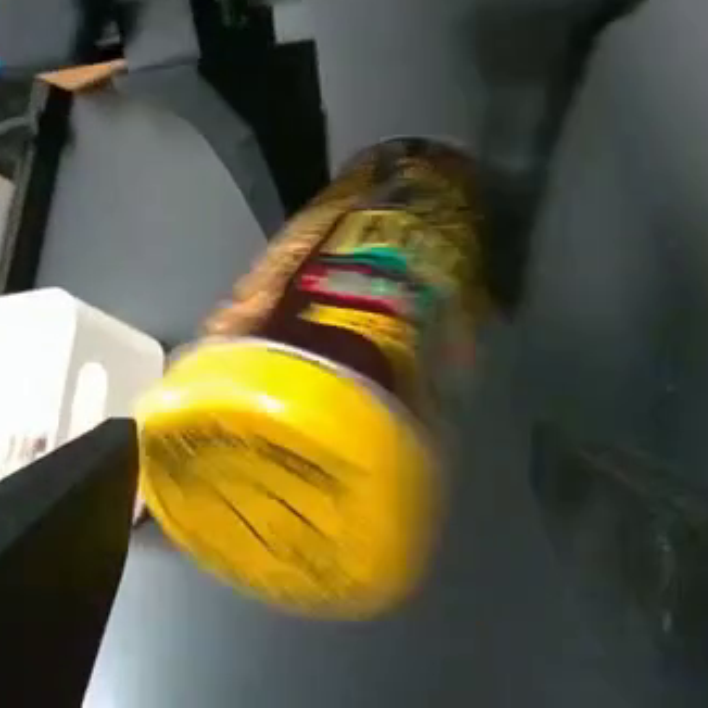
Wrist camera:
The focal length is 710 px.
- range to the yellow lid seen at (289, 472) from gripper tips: 0.9 cm
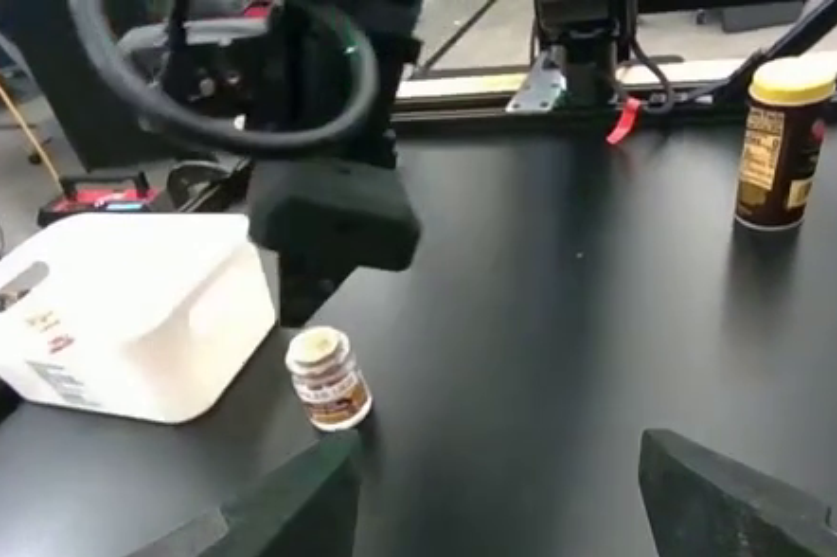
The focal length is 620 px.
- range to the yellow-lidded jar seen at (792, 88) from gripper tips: 39.4 cm
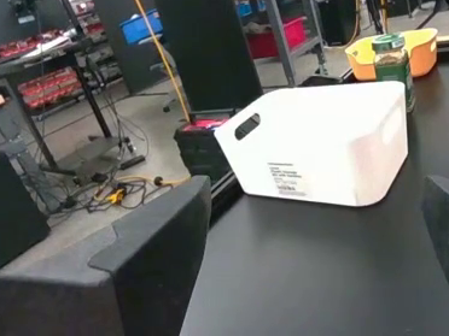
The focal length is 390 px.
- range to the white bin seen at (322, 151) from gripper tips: 25.8 cm
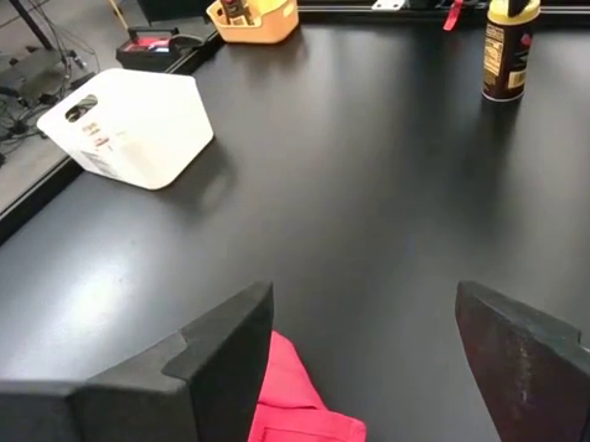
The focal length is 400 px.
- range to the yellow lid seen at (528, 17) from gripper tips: 41.8 cm
